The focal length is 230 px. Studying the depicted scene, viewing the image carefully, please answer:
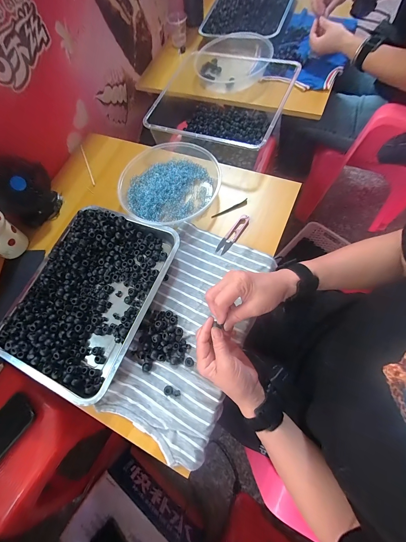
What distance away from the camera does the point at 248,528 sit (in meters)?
0.62

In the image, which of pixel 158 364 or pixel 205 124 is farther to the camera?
pixel 205 124

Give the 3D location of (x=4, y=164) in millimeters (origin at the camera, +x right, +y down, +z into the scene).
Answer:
(-411, -216, 444)

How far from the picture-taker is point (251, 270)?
1.524ft

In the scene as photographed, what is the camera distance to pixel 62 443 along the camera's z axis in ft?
1.52

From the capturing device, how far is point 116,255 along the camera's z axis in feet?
1.56

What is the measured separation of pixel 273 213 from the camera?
1.762 ft

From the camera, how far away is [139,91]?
0.79 metres

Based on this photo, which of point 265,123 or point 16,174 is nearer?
point 16,174

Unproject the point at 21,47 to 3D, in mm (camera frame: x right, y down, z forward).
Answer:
(-366, -443, 446)

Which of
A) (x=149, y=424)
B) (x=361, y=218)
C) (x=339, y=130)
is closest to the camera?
(x=149, y=424)

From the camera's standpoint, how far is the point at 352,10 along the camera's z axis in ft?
2.63

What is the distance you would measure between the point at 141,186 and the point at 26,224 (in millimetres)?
283

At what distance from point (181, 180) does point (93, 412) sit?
1.636 ft

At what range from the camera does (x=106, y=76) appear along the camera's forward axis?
0.67 meters

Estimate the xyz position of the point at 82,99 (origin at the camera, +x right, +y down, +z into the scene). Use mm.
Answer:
(-329, -457, 611)

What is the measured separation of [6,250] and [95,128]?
0.45 metres

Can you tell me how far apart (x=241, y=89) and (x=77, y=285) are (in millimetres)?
734

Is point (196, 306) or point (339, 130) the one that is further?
point (339, 130)

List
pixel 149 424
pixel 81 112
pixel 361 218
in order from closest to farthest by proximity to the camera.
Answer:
1. pixel 149 424
2. pixel 81 112
3. pixel 361 218

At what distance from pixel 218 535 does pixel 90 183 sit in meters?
1.05

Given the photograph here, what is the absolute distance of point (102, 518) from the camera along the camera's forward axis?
57.0cm

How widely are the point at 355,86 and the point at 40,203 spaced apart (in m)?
0.99
